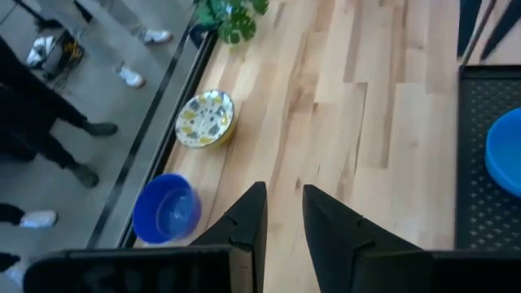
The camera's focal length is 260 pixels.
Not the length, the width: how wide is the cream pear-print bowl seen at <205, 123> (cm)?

I'd say 11.3 centimeters.

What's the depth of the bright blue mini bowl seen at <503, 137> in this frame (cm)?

I'd estimate 33.8 centimeters.

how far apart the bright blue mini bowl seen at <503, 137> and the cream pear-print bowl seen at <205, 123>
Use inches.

It comes to 18.4 inches.

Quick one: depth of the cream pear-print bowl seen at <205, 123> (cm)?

Maybe 52.8 centimeters.

